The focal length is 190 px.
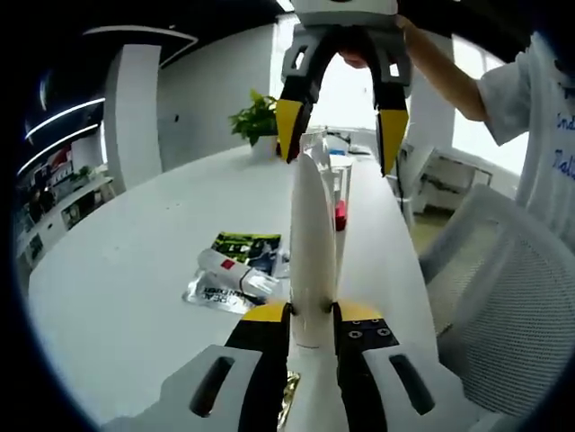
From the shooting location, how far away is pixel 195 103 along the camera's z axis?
2.002 m

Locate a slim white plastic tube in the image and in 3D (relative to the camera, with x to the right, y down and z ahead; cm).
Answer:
[309,243], at (0.2, 1.0, 8.9)

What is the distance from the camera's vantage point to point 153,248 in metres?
0.282

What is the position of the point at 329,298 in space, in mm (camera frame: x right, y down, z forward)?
(14, 45, 106)

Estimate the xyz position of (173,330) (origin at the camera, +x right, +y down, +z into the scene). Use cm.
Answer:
(-15.5, 12.8, 15.7)

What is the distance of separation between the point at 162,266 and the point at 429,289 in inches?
17.06

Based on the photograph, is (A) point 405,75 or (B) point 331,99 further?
(B) point 331,99

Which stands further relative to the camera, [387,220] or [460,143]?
[460,143]

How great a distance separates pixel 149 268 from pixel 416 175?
1.204 m

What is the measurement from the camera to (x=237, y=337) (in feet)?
0.221

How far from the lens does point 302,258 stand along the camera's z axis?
0.093 meters

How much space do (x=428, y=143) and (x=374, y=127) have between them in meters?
0.706

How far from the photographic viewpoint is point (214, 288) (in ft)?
0.729

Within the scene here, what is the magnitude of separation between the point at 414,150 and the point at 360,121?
1062mm

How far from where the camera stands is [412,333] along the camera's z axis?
0.542 ft

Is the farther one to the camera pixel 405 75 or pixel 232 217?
pixel 232 217

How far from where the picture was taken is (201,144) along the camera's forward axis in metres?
2.299

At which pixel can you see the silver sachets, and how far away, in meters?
(221, 287), 0.223 meters

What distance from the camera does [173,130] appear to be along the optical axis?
2183 mm
